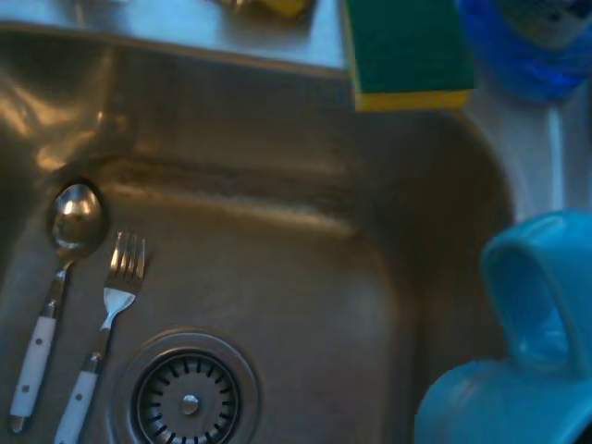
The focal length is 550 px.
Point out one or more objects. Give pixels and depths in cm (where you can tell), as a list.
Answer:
- mug (518, 369)
- spoon (77, 220)
- steel sink floor (277, 277): 41.8 cm
- drain (188, 403): 38.8 cm

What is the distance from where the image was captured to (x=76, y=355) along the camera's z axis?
39.1 cm

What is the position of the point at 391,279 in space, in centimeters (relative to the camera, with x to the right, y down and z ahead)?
(6.7, 4.2, 42.3)

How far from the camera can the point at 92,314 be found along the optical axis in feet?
1.310

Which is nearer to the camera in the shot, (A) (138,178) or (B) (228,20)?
(B) (228,20)

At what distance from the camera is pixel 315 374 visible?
1.314ft

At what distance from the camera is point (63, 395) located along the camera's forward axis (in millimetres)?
383

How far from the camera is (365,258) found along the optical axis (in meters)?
0.426

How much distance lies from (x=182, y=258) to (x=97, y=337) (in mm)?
80

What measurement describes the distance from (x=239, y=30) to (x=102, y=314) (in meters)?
0.221

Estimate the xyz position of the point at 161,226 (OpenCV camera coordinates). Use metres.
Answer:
(-0.108, 0.001, 0.422)

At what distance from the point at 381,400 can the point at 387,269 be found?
9.5 cm

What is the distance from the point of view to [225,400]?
0.391 metres

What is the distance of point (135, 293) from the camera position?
0.407m

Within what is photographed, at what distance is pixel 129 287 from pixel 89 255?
38 millimetres

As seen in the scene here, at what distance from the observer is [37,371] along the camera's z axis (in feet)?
1.253
